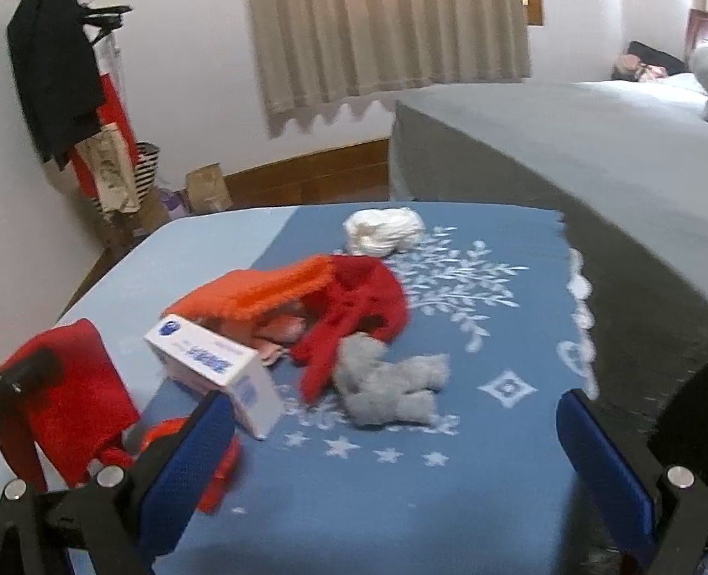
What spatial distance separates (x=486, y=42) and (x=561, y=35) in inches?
25.01

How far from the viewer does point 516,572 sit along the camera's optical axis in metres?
0.136

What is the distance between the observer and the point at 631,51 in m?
1.868

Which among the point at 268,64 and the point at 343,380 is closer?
the point at 343,380

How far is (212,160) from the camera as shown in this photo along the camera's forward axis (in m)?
2.053

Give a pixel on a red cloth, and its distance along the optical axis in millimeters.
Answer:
(360, 302), 263 millimeters

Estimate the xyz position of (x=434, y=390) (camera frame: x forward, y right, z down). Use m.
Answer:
(0.241, 0.051, 0.066)

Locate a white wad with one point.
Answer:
[383,229]

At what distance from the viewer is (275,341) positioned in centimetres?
29.1

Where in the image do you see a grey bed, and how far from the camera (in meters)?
(685, 200), 0.452 meters

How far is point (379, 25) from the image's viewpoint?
1724 mm

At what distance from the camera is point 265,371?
0.233 metres

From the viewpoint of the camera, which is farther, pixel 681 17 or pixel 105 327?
pixel 681 17

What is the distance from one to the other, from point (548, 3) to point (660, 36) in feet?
2.997

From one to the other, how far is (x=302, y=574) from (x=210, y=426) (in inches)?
4.80

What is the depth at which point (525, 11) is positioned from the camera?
5.600ft

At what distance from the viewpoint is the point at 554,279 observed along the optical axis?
313mm

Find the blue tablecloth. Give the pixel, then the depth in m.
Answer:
(396,508), 0.182 m

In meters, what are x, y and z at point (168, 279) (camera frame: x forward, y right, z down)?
(0.443, -0.227, -0.009)

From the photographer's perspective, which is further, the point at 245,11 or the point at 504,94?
the point at 245,11

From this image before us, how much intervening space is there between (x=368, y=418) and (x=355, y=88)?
202.7 centimetres
